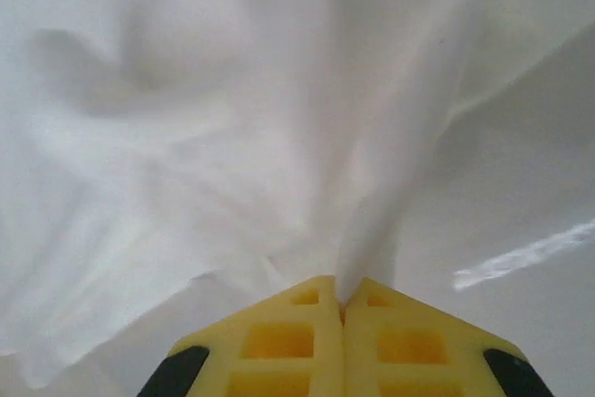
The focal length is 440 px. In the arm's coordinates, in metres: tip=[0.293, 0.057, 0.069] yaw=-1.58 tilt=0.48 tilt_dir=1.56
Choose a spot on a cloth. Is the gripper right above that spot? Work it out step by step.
Cloth: at (403, 166)
Going straight down, the gripper lands at: (426, 182)
Offset right in the image ≈ -0.008 m
Offset up in the image ≈ 0.004 m
Image right, in the arm's axes = (cos(yaw), sin(yaw)) = (cos(-1.58), sin(-1.58)) = (-0.009, -1.000)
Image up, in the arm's axes = (-sin(yaw), cos(yaw)) = (1.000, -0.009)
Move = offset right · image right + offset up · image up = -0.008 · (-0.009, -1.000) + 0.004 · (1.000, -0.009) = (0.004, 0.008) m
New position = tip + move = (0.293, 0.057) + (0.004, 0.008) = (0.297, 0.065) m
Distance to move = √(0.004² + 0.008²) = 0.009 m
Lined up (within 0.02 m)? 0.009 < 0.02, so yes
